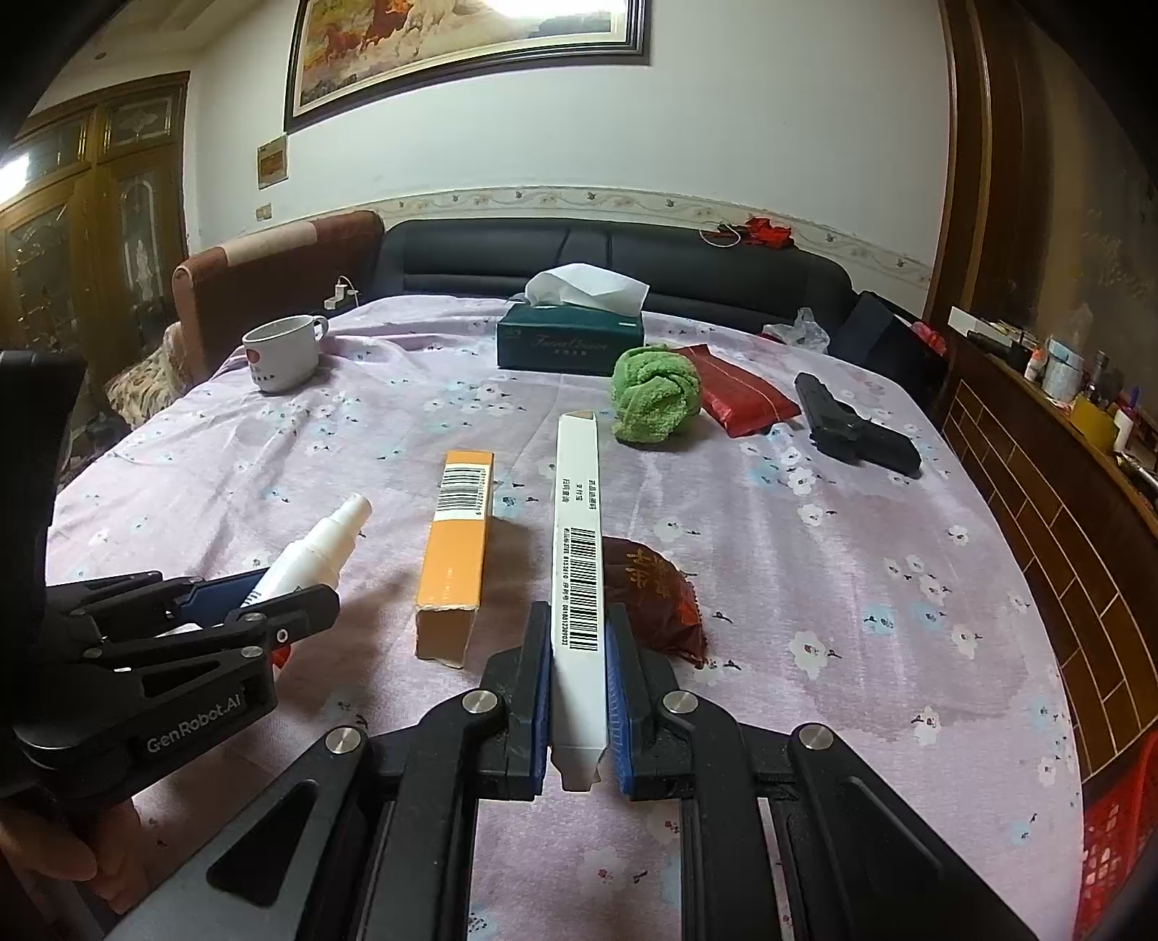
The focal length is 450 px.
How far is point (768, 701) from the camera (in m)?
0.170
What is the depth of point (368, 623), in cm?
19.2
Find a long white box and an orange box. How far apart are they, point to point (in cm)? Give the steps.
Long white box: pixel (577, 571), depth: about 12.0 cm
Orange box: pixel (455, 557), depth: about 16.9 cm
Offset in the image plane: about 4.7 cm
Depth offset = 16.9 - 12.0 = 4.9 cm
Distance = sqrt(offset in the image plane^2 + depth offset^2) = sqrt(4.7^2 + 4.9^2) = 6.8 cm
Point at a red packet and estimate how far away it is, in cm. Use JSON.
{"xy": [737, 394], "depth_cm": 37.5}
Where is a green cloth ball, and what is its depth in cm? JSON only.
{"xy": [655, 394], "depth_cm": 30.6}
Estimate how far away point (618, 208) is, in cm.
139.1
